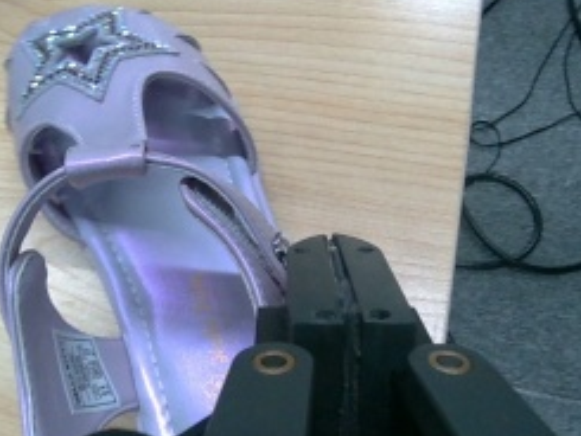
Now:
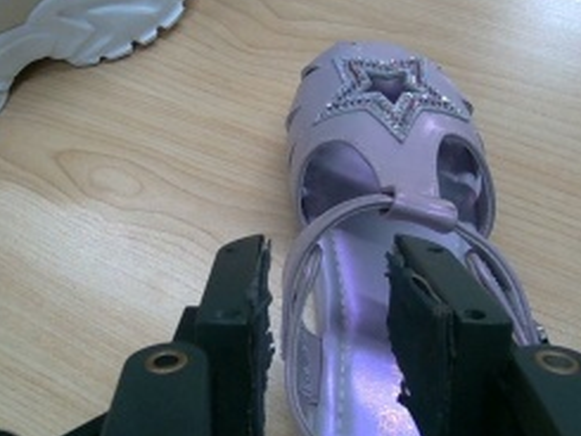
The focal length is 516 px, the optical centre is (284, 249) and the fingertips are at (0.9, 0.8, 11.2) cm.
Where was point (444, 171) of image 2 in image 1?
[186, 111]
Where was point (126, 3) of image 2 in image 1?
out of view
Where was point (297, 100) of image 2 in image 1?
[9, 96]
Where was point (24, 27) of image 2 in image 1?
out of view
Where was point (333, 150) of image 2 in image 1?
[55, 134]
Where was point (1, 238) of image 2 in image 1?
out of view
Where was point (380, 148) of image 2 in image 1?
[80, 115]
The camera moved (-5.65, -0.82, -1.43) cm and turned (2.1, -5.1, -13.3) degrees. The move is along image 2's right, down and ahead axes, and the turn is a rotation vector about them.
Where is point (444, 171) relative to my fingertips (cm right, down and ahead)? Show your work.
Match in image 1: (186, 111)
Lens distortion: small
With the camera's turn undone = (186, 111) rotated by (-2.1, 5.1, 13.3) degrees = (265, 119)
Parallax in x = 265 − 444 = -179 px
Pixels from centre = 265 − 284 = -19 px
Depth = (focal length × move right − pixels from centre × move ahead) ÷ parallax = (516 × (-5.65) − (-19) × (-1.43)) ÷ (-179) = (-2915.4 − 27.17) ÷ (-179) = -2942.57 ÷ (-179) = 16.4 cm
Right of the camera = (x − centre x) × depth ÷ focal length = (444 − 284) × 16.4 ÷ 516 = 5.1 cm
Down from the camera = (y − centre y) × depth ÷ focal length = (171 − 249) × 16.4 ÷ 516 = -2.5 cm
Offset = (right, down, depth) − fingertips = (5.1, -2.5, 16.4) − (0.9, 0.8, 11.2) = (4.2, -3.3, 5.2) cm
Between the fingers? no
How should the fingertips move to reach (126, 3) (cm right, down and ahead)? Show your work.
Match in image 1: out of view, so can't triangulate
Estimated depth ≈ 23.1 cm
Right of the camera = (x − centre x) × depth ÷ focal length = (126 − 284) × 23.1 ÷ 516 = -7.1 cm
Down from the camera = (y − centre y) × depth ÷ focal length = (3 − 249) × 23.1 ÷ 516 = -11.0 cm
Offset = (right, down, depth) − fingertips = (-7.1, -11.0, 23.1) − (0.9, 0.8, 11.2) = (-8.0, -11.8, 11.9) cm
Between the fingers? no
